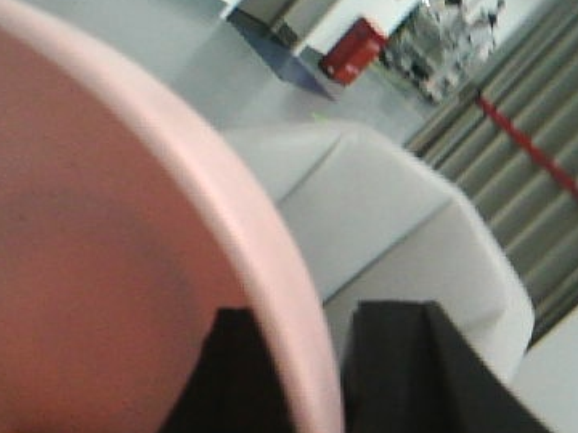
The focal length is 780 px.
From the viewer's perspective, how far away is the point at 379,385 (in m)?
0.095

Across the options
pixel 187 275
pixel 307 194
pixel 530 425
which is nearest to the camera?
pixel 530 425

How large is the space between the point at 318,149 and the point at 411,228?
5.87 inches

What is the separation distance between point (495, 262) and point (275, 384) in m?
0.830

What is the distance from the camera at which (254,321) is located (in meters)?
0.106

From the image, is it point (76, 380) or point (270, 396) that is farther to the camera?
point (76, 380)

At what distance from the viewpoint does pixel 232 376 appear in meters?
0.096

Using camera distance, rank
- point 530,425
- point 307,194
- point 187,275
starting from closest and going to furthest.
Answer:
point 530,425, point 187,275, point 307,194

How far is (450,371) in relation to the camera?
9.0cm

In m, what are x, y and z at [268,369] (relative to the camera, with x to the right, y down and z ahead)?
(-0.002, 0.018, 0.097)

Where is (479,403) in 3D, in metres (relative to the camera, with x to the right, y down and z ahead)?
(0.020, 0.020, 0.084)

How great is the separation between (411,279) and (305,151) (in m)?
0.196

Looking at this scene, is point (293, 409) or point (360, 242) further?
point (360, 242)

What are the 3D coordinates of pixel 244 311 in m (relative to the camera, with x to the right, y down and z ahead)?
(-0.006, 0.013, 0.109)

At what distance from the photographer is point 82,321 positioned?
5.91 inches

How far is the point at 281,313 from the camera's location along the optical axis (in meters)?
0.088

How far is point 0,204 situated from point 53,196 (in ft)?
0.035

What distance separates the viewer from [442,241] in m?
0.927

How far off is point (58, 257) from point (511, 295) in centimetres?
78.6

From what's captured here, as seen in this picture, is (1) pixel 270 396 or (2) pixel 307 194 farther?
(2) pixel 307 194

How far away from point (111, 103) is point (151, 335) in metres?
0.066

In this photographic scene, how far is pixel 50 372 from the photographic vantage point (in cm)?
15.4

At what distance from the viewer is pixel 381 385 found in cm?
9.5
